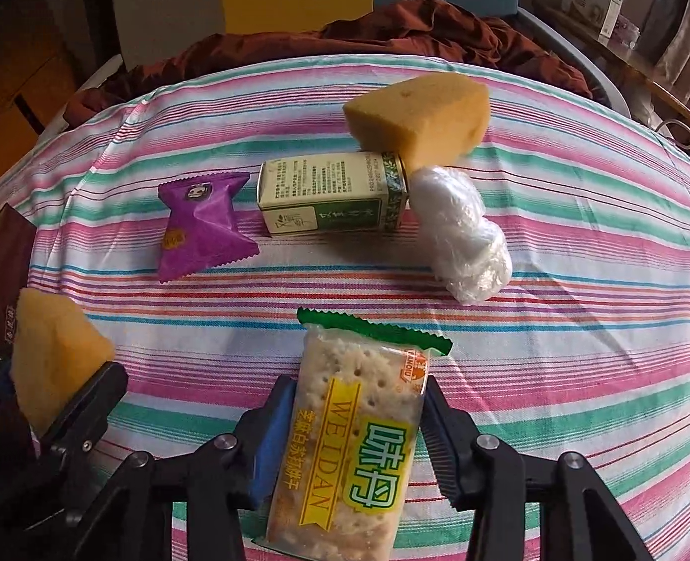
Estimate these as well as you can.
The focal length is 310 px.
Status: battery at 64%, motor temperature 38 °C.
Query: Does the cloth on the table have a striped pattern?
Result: Yes, the cloth is covered in colourful stripes.
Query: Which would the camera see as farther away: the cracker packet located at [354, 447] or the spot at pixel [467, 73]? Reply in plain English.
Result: In this photo, of the cracker packet located at [354, 447] and the spot at pixel [467, 73], the more distant one is the spot at pixel [467, 73].
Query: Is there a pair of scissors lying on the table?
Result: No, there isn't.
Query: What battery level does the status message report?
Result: 64%
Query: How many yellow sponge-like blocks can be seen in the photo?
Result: Two yellow sponge-like blocks can be seen.
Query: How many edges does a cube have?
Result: A cube has twelve edges.
